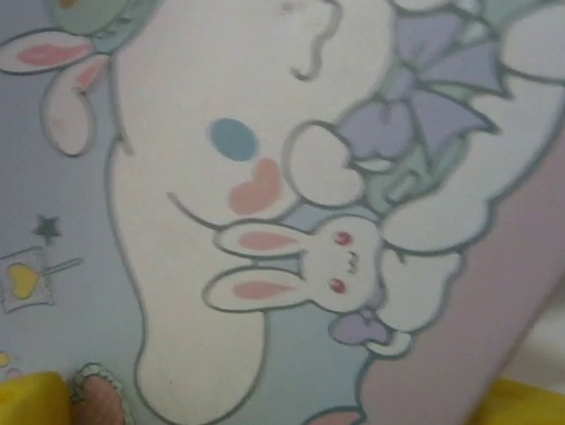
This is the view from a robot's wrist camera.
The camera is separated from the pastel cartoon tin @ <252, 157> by 7.0 cm.
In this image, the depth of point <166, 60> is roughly 7.4 cm.
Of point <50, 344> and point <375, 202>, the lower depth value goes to point <375, 202>.
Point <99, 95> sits 7.9 cm from the camera.
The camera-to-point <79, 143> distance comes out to 8.2 cm.
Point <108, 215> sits 8.1 cm from the camera.
